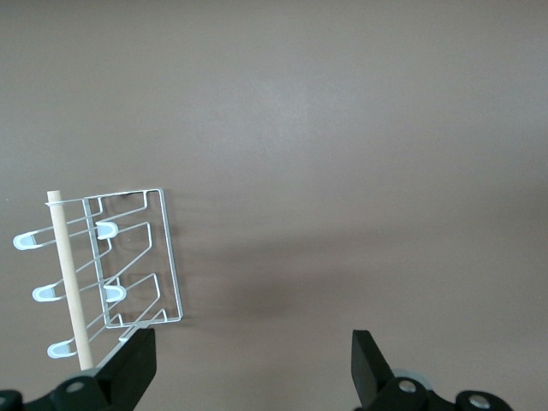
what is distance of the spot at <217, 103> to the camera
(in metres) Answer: 0.526 m
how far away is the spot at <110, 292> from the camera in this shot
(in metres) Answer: 0.415 m
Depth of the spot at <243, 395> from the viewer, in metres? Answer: 0.588 m
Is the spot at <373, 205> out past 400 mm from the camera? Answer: Yes
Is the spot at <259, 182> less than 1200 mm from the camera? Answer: Yes
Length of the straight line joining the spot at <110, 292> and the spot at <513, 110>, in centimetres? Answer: 64.3 cm
